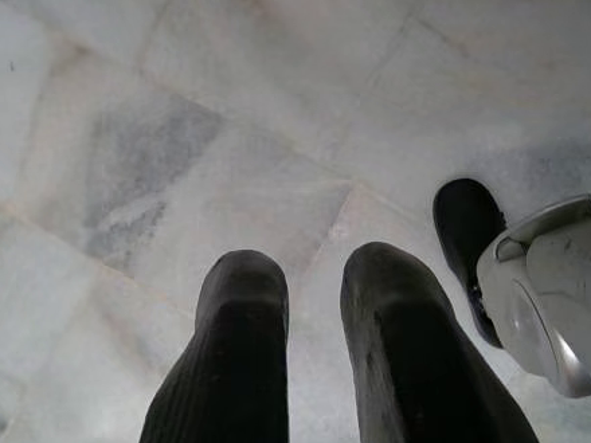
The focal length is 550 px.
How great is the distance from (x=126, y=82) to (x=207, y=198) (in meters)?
0.18

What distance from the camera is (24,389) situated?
80.5cm

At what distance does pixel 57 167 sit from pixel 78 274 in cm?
15.1

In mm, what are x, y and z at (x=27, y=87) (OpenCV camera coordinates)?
(-369, -184, 758)

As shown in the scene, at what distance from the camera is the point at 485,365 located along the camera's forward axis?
3.02 inches

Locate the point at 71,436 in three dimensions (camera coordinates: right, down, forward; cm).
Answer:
(-33.0, 31.8, 79.4)

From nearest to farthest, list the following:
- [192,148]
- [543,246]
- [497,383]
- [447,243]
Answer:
[497,383]
[543,246]
[447,243]
[192,148]

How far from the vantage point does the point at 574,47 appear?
60.9 cm

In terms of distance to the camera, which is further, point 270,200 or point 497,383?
point 270,200

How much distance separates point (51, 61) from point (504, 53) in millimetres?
572

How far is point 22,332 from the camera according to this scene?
79.6 centimetres

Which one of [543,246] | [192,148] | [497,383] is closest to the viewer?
[497,383]

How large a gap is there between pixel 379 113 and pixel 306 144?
9.2cm

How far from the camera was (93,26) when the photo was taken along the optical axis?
28.57 inches

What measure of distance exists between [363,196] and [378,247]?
0.56 meters

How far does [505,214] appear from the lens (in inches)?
25.01

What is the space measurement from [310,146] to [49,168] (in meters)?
0.37

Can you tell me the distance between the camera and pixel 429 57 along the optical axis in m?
0.64

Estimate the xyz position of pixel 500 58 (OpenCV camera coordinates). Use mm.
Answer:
(225, -179, 623)

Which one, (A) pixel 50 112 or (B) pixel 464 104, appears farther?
(A) pixel 50 112

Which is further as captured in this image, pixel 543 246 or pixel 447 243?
pixel 447 243

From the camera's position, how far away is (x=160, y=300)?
735 mm

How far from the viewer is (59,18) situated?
29.02 inches
